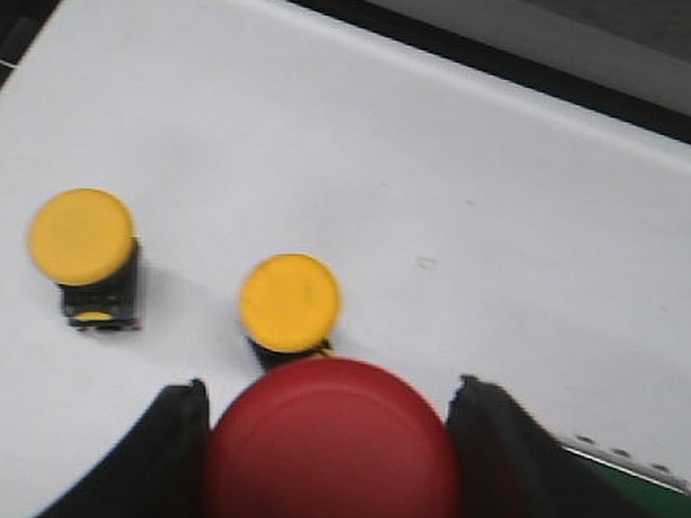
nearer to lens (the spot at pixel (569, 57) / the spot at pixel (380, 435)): spot at pixel (380, 435)
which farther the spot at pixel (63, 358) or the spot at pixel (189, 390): spot at pixel (63, 358)
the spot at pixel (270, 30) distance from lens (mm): 417
